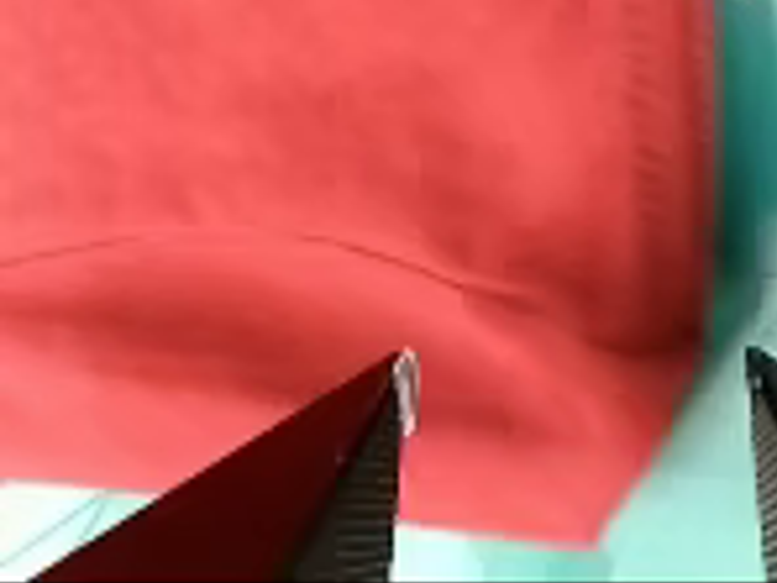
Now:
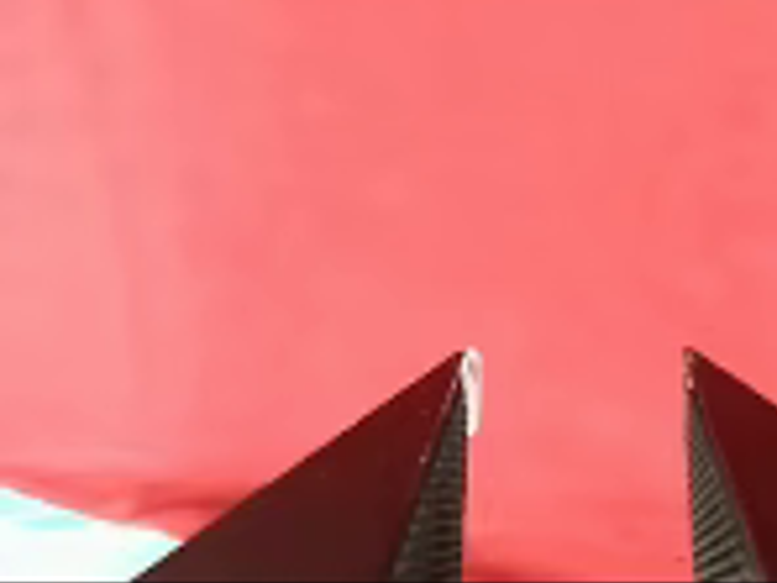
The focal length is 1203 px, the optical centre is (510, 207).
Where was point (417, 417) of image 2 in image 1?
on the gripper
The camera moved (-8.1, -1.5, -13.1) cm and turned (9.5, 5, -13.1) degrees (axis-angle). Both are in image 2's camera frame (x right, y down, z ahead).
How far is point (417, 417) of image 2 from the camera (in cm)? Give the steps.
Same point in image 1: it moves with the camera, so can't triangulate
Depth by eye ~ 14.2 cm
